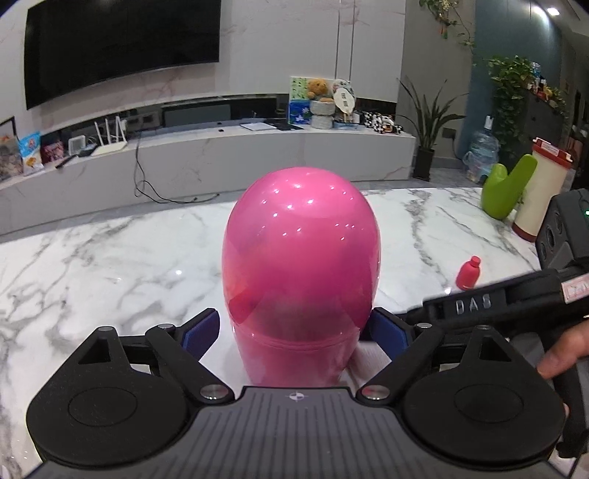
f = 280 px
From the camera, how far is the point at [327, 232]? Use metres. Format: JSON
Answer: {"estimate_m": 0.108}
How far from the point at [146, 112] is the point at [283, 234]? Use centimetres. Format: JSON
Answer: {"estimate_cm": 159.0}
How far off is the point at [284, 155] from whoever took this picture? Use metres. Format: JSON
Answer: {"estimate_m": 1.389}
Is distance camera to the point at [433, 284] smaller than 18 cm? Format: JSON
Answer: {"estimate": false}
